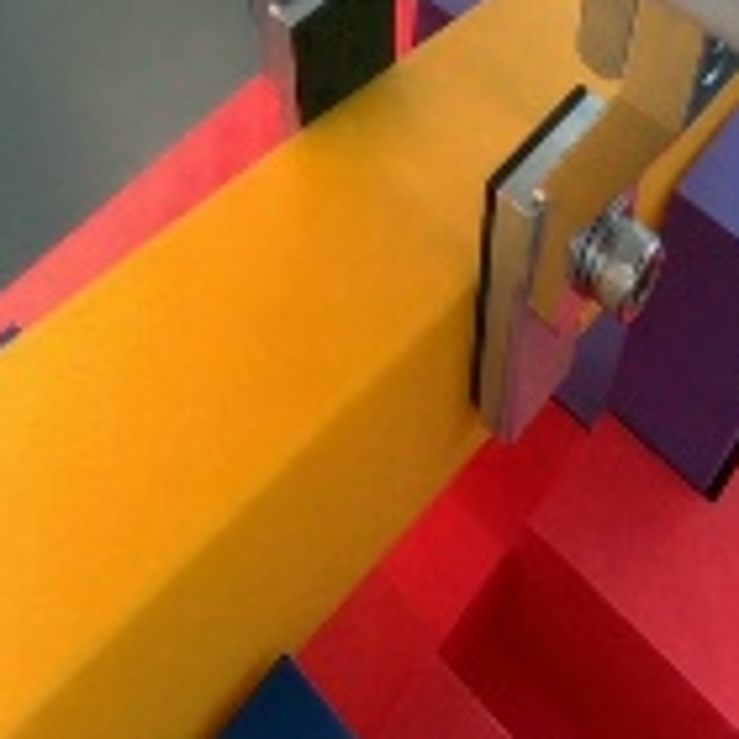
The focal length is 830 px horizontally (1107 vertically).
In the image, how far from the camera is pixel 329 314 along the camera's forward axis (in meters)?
0.114

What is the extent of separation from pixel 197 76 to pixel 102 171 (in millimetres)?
53

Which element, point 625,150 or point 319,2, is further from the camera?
point 319,2

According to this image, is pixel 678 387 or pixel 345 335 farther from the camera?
pixel 678 387

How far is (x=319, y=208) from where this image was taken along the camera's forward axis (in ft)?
0.412

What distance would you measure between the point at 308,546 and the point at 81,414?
0.107 ft

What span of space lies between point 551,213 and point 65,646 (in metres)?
0.069

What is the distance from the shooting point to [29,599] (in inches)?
3.41

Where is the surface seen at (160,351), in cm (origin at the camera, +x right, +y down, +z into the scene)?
(-2.7, -0.2, 10.7)

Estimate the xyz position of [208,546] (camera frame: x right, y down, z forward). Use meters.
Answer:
(-0.018, 0.015, 0.093)

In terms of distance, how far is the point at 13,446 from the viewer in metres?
0.097

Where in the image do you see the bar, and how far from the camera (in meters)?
(176, 588), 0.091 meters

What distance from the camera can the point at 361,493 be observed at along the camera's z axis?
0.392ft

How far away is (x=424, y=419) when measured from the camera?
12.6 centimetres

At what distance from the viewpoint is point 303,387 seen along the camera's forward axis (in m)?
0.107

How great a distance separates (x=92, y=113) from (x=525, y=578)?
23.2 centimetres

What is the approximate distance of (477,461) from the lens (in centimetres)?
21.3

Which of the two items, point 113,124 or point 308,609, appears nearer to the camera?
point 308,609
